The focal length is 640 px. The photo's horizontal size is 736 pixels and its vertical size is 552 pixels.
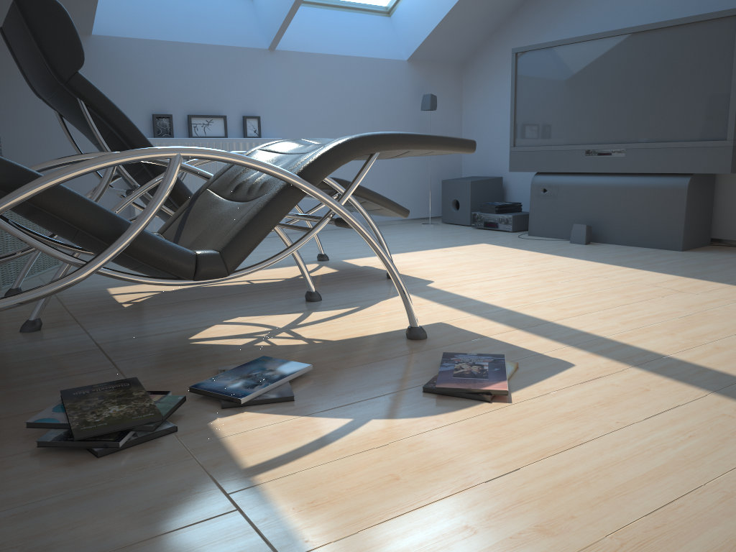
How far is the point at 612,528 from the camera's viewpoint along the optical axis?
3.58 feet

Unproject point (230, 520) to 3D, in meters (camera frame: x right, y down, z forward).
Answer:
(-0.25, 0.44, 1.14)

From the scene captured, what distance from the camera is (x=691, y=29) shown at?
392 centimetres

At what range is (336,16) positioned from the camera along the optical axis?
5.65 meters

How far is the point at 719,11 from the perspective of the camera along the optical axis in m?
3.77

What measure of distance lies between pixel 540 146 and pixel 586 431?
375cm

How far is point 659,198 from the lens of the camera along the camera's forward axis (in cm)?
417

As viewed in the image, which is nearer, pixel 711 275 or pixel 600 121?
pixel 711 275

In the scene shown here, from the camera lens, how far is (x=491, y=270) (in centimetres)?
354

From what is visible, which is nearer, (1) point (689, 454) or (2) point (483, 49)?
(1) point (689, 454)

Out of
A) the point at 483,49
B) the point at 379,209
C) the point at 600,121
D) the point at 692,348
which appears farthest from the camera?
the point at 483,49

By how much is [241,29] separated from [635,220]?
331 centimetres

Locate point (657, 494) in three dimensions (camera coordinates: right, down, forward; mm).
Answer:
(542, 410, 1195)

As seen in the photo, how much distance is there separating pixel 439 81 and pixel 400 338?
14.5 ft

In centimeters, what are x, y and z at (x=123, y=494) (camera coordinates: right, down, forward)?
(-47, 42, 123)

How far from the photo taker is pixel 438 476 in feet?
4.20

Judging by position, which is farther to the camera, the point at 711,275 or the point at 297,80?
the point at 297,80

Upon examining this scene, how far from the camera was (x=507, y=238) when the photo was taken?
486cm

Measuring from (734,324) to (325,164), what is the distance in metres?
1.62

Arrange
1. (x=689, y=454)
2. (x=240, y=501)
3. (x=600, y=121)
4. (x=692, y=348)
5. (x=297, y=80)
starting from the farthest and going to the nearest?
(x=297, y=80) → (x=600, y=121) → (x=692, y=348) → (x=689, y=454) → (x=240, y=501)

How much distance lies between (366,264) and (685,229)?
2.06 m

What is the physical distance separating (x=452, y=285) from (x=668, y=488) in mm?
1974

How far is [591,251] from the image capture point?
4144 mm
